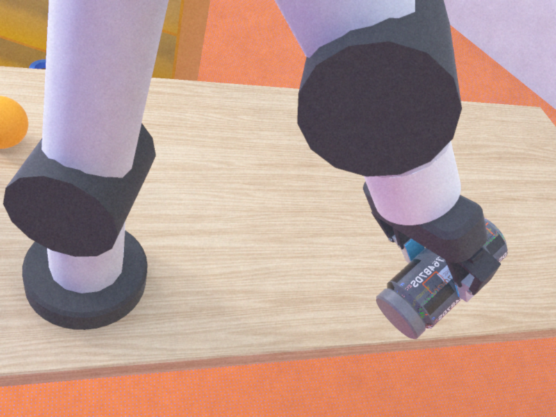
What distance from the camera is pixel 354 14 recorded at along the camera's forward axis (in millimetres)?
334

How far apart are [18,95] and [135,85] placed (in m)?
0.52

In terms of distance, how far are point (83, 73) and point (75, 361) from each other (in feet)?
1.11

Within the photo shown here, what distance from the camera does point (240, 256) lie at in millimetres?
747

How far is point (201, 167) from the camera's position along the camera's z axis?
0.84 metres

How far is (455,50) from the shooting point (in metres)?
2.69

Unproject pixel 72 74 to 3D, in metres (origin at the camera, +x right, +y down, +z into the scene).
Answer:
(-0.151, -0.098, 0.404)

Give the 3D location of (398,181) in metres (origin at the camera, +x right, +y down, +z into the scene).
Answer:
(0.093, -0.021, 0.424)

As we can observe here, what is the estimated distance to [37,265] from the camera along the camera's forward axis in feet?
2.04

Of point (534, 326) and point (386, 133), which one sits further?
point (534, 326)

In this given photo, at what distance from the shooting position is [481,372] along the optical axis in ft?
4.82

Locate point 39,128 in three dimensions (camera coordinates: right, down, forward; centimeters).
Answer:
(-35.2, -11.9, 81.5)

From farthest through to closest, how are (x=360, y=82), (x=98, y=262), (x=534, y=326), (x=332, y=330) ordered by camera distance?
(x=534, y=326)
(x=332, y=330)
(x=98, y=262)
(x=360, y=82)

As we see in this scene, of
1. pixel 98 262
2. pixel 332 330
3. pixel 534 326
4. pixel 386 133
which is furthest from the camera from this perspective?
pixel 534 326

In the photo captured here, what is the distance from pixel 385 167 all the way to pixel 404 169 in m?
0.01

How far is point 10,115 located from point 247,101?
0.40 m

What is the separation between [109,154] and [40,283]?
226mm

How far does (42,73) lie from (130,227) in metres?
0.35

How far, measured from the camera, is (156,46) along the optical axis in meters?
0.42

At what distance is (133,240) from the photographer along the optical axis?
678 mm

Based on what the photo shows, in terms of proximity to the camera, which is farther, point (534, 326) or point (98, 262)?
point (534, 326)

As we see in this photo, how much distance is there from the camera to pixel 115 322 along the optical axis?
0.63 metres
